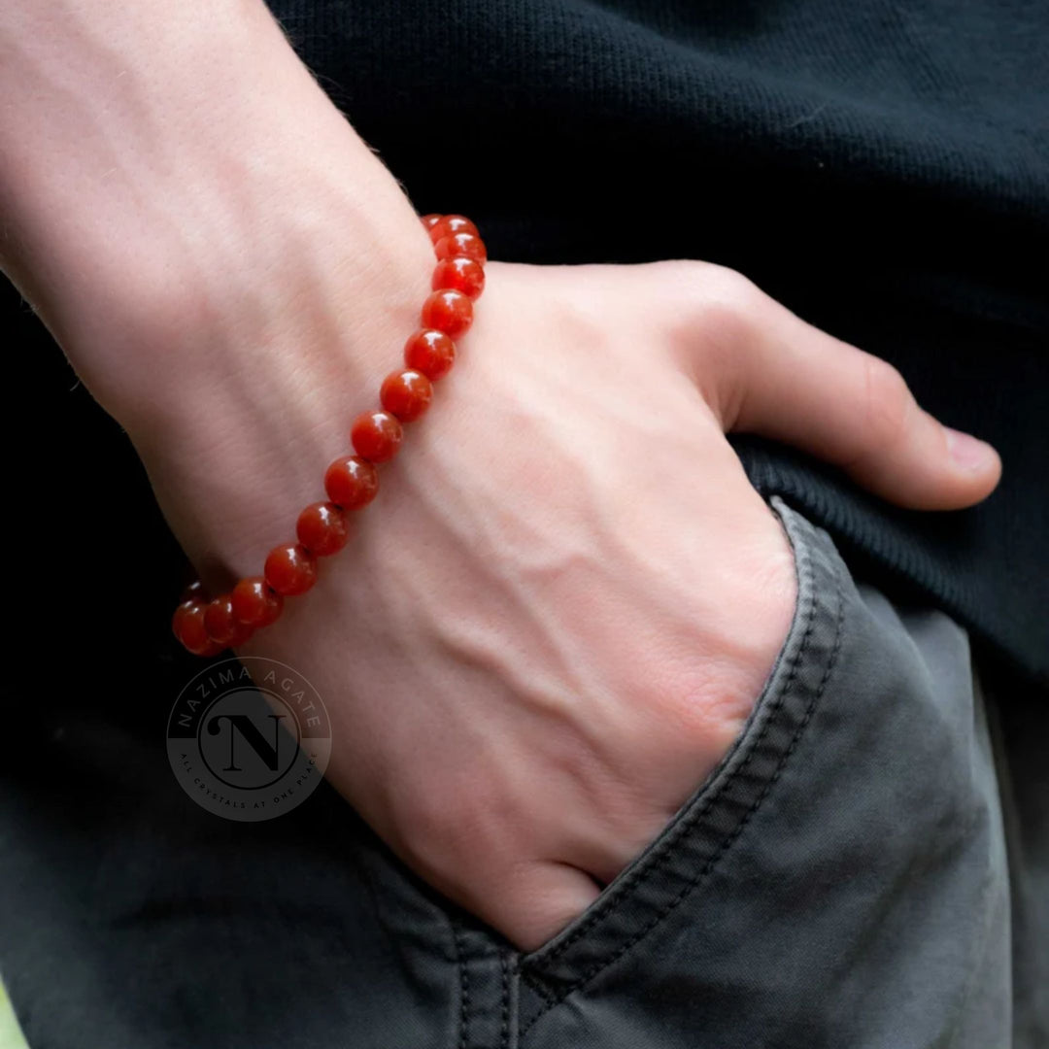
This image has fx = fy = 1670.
- the beaded bracelet at (359, 467) major axis length: 75 mm
- the beaded bracelet at (359, 467) camera distance: 254 mm
